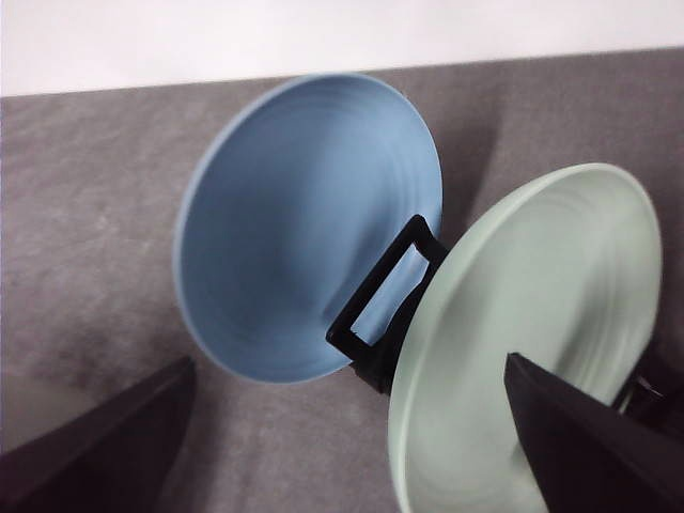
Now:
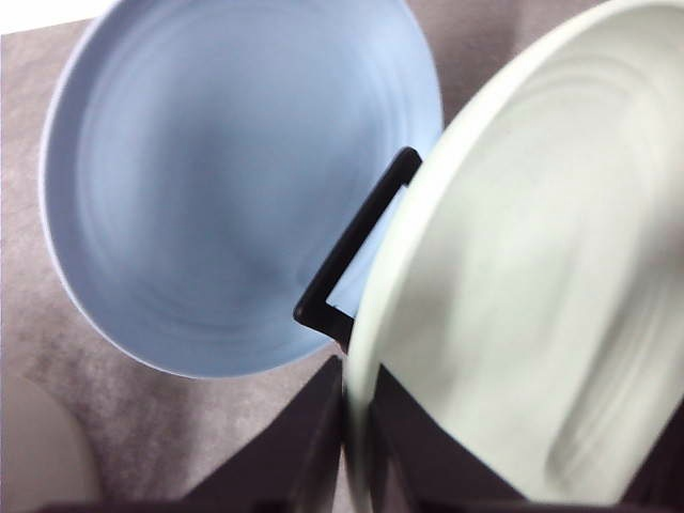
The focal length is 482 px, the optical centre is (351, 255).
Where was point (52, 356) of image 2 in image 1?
[91, 373]
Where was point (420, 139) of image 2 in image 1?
[425, 208]
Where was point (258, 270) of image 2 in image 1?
[296, 302]
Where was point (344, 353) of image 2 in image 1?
[355, 375]
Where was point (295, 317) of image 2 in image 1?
[326, 339]
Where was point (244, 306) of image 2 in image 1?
[284, 329]
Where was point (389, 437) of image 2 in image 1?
on the gripper
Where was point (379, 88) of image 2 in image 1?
[397, 171]
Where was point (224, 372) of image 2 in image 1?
[268, 379]
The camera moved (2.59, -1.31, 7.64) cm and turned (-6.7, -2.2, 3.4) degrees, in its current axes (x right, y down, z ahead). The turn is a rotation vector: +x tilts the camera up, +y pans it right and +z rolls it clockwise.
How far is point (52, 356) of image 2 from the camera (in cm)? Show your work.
Match in image 1: (91, 373)
Lens distortion: small
Corrected for the turn = (91, 373) rotated by (6.7, 2.2, -3.4) degrees = (125, 327)
Shift in x = 125 − 52 = 73 px
Pixels from centre = 125 − 351 = -226 px
Depth = (focal length × move right − pixels from centre × move ahead) / shift = (482 × 2.59 − (-226) × 7.64) / 73 = (1248.38 − (-1726.64)) / 73 = 2975.02 / 73 = 40.8 cm
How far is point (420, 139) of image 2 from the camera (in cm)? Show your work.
Match in image 1: (425, 208)
Lens distortion: small
Corrected for the turn = (425, 208) rotated by (6.7, 2.2, -3.4) degrees = (441, 145)
Shift in x = 441 − 420 = 21 px
Pixels from centre = 441 − 351 = 90 px
Depth = (focal length × move right − pixels from centre × move ahead) / shift = (482 × 2.59 − 90 × 7.64) / 21 = (1248.38 − 687.6) / 21 = 560.78 / 21 = 26.7 cm
